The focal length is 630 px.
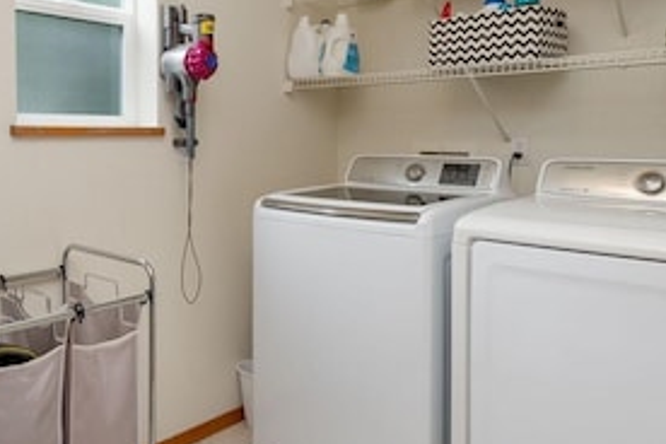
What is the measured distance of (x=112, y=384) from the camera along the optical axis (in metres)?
1.75

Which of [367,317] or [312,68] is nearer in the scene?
[367,317]

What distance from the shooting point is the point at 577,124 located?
2589mm

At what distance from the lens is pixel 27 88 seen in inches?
76.6

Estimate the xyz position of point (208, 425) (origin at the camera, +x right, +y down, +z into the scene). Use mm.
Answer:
(-534, 821, 2667)

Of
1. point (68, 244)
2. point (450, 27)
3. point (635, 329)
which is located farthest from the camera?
point (450, 27)

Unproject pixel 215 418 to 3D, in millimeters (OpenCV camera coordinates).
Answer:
(-511, 802, 2703)

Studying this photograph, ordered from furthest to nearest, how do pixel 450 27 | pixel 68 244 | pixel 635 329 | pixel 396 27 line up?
pixel 396 27, pixel 450 27, pixel 68 244, pixel 635 329

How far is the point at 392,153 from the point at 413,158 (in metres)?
0.29

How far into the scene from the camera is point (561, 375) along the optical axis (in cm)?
180

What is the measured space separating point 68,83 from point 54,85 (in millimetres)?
63

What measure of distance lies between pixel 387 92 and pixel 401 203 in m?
0.90

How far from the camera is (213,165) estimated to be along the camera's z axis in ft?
8.33

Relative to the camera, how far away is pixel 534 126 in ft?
8.76

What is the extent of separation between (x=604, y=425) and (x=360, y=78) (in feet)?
4.92

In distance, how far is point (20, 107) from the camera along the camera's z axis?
192 cm

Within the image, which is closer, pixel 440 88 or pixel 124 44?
pixel 124 44

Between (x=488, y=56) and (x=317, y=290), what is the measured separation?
1048mm

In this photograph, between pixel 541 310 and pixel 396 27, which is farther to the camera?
pixel 396 27

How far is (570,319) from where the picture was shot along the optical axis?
177cm

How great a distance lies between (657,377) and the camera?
168cm

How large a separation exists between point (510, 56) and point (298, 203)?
91 cm

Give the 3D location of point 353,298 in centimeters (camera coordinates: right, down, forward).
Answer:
(4, 23, 213)
